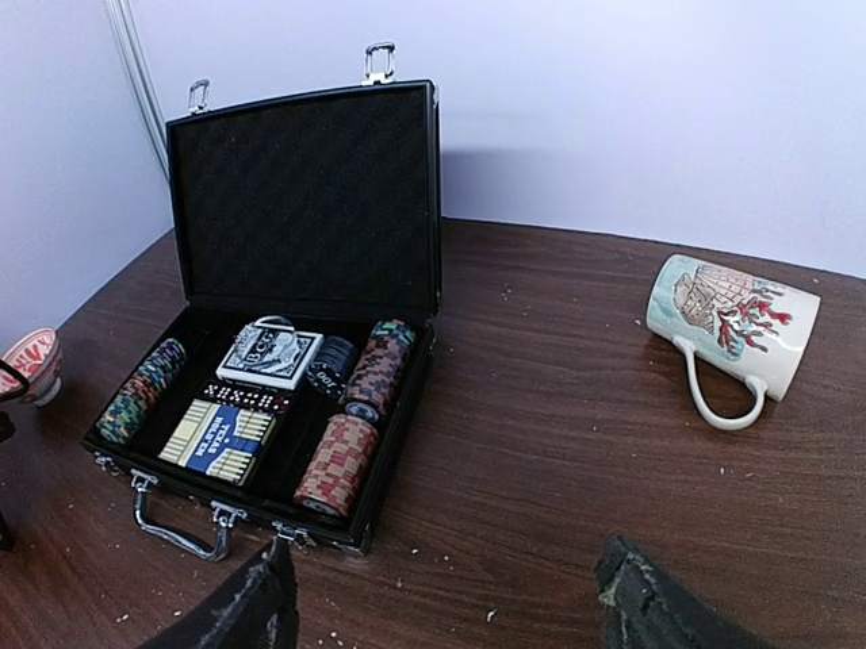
[INFO] lateral move to align with the mug @ (x=732, y=318): 22.5 cm to the right.
[INFO] the black case @ (x=305, y=195) offset from the fingertips along pointing direction: 35.5 cm.
[INFO] the black case @ (x=305, y=195) alignment move from the gripper axis: 12.8 cm to the left, 3.3 cm up.
[INFO] the mug @ (x=732, y=318) along-axis distance ahead of gripper: 22.1 cm.
